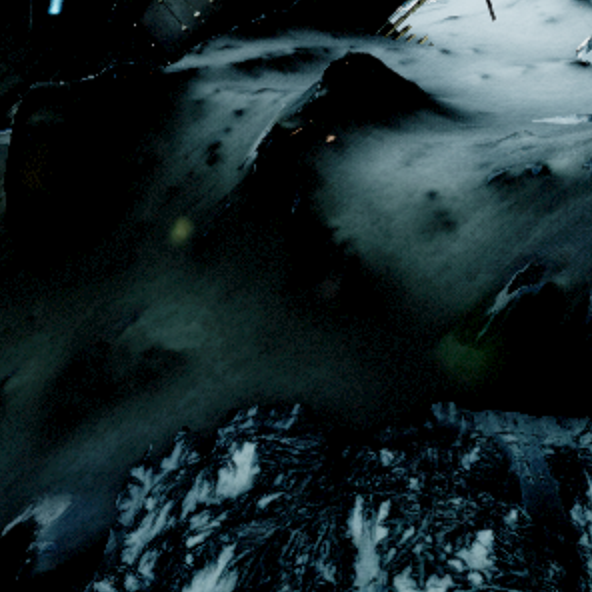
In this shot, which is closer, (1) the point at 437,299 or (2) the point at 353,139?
(1) the point at 437,299

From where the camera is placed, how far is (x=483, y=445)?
5.24ft

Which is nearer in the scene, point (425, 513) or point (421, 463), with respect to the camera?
point (425, 513)

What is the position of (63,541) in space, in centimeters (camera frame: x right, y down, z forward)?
(-68, 71, 186)

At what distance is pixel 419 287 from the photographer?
216cm

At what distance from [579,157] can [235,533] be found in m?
1.69

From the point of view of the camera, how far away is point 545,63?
13.5ft

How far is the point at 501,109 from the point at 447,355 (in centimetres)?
206

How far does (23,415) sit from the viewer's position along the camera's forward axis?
257 centimetres

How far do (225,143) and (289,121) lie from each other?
0.58 meters

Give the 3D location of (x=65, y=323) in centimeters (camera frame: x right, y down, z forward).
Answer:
(-107, 12, 288)

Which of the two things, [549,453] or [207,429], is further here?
[207,429]

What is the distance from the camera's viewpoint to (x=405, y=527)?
104cm

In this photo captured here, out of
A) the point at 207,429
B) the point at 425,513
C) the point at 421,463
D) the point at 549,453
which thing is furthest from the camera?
the point at 207,429

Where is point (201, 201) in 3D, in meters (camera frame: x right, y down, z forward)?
(-0.46, -0.45, 2.97)

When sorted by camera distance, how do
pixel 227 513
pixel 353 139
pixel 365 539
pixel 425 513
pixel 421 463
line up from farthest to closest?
1. pixel 353 139
2. pixel 421 463
3. pixel 227 513
4. pixel 425 513
5. pixel 365 539

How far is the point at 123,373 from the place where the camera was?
2.41m

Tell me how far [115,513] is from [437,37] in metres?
4.23

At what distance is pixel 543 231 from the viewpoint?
2031 millimetres

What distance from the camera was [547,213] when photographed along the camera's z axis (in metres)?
2.07

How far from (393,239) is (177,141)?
1548mm

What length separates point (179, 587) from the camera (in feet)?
3.47

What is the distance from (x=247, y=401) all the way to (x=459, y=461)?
856mm
